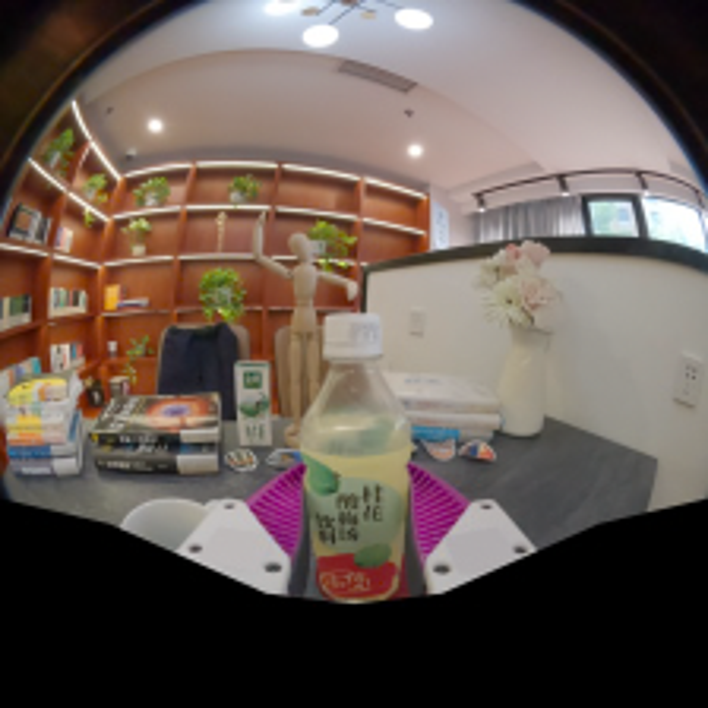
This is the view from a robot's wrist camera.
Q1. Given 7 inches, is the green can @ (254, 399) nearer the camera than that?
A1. No

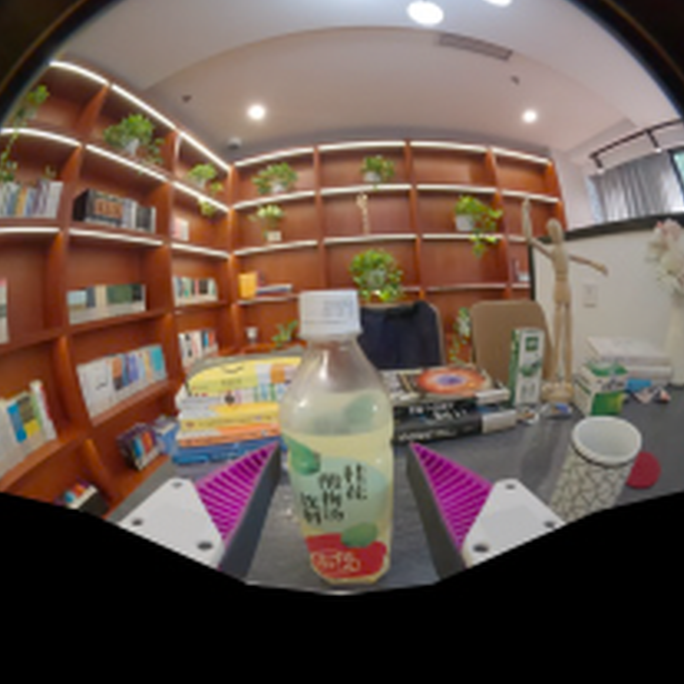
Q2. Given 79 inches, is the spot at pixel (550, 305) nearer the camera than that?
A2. Yes

